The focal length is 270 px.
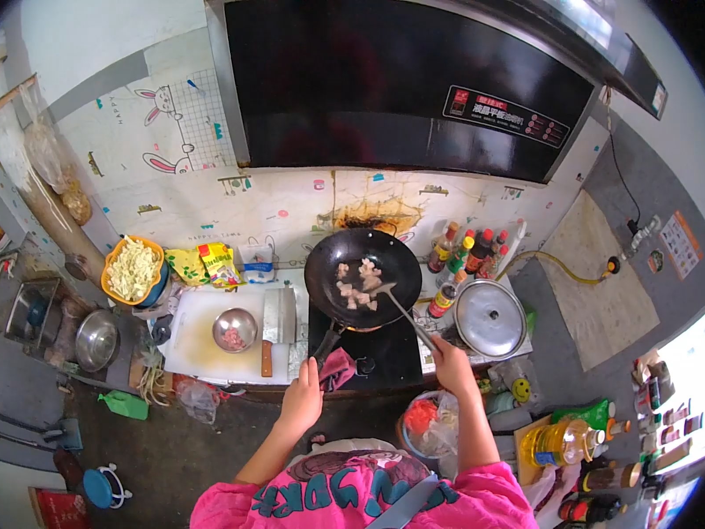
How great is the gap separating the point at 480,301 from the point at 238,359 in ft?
2.69

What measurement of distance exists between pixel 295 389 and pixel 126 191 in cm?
75.7

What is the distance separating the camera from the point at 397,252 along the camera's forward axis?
0.79 meters

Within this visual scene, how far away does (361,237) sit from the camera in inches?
32.71

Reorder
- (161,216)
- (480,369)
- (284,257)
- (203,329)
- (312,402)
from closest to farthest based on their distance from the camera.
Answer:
(312,402)
(161,216)
(203,329)
(284,257)
(480,369)

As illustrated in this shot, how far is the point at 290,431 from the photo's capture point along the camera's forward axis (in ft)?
1.30

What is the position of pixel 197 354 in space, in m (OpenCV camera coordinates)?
(-0.517, 0.297, 0.767)

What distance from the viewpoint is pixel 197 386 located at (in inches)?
44.83

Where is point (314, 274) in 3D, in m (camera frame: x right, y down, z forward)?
(-0.099, 0.026, 0.710)

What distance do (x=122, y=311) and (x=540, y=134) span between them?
2.02 m

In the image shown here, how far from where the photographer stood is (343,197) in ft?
2.52

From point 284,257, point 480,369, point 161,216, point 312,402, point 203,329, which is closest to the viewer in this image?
point 312,402

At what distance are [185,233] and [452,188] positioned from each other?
0.87 metres

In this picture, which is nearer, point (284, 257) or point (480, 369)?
point (284, 257)

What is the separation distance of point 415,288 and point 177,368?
810 mm

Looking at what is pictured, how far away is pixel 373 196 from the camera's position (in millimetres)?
776

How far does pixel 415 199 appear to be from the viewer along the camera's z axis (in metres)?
0.79

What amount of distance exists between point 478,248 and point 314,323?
0.67 meters

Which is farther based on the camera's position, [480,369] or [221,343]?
[480,369]

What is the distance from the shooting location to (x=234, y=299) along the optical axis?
87.5 cm

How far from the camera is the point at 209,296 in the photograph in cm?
87.4

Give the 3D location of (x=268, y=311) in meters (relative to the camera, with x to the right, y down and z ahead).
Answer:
(-0.278, 0.156, 0.868)
